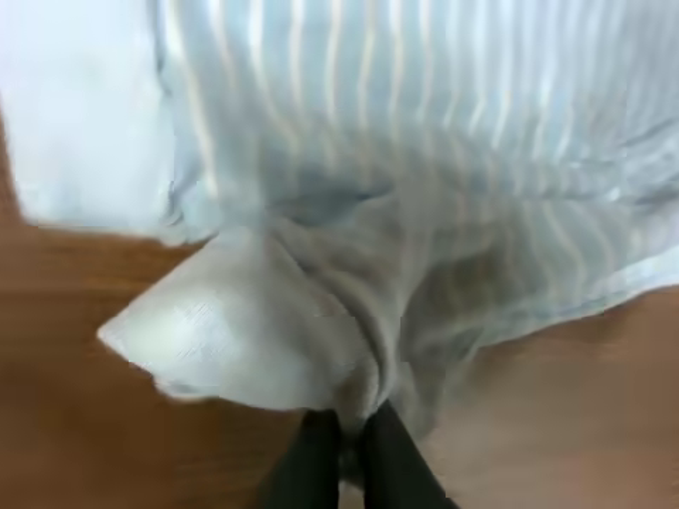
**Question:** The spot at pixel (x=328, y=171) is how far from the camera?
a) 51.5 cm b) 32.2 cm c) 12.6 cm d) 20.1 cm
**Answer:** c)

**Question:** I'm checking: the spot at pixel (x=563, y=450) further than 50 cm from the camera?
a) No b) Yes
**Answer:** a)

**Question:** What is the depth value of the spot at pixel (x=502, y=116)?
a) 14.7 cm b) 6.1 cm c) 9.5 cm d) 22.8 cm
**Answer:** a)

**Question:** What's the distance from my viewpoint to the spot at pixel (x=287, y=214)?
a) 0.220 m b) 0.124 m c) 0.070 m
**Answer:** b)

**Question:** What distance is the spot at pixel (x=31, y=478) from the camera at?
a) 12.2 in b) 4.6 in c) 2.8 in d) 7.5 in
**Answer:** b)

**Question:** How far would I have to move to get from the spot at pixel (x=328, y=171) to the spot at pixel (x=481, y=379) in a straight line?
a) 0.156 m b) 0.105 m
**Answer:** b)

